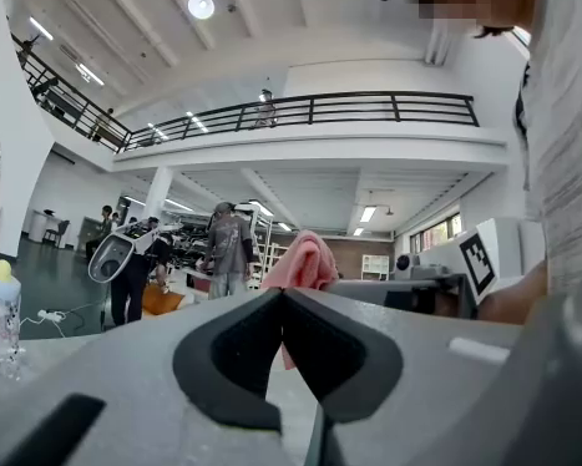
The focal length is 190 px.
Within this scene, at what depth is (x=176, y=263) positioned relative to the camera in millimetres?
2583

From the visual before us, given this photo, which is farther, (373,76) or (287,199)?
(287,199)

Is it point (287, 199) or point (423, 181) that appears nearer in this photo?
point (423, 181)

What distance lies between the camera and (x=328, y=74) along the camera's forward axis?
279.8 centimetres

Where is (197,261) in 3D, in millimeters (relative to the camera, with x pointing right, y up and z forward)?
(-1362, -450, 2616)

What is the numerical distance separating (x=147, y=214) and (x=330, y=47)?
5.05 meters

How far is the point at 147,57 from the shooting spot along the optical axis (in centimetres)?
329.9

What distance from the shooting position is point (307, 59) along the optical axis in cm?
294.6

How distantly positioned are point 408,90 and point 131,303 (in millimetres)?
4730

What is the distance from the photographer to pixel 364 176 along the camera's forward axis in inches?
107.45

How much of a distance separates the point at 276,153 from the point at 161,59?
5.80 meters

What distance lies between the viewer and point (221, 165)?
269.8cm

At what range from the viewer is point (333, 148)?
2.20 m

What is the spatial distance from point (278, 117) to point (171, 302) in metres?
3.08

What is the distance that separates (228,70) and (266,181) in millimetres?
3042

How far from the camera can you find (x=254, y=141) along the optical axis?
2.44 metres

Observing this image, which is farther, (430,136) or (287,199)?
(287,199)

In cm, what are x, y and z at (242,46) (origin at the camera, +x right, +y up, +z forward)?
(-126.0, 484.7, 333.4)

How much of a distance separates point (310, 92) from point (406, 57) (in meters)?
2.24

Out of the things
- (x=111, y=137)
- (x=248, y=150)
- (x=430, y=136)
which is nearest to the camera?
(x=430, y=136)

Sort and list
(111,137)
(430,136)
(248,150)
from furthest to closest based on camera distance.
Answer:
(111,137), (248,150), (430,136)

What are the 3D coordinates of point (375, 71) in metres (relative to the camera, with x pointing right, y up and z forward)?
(1.672, 2.937, 2.553)

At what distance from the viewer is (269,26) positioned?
9.768 feet
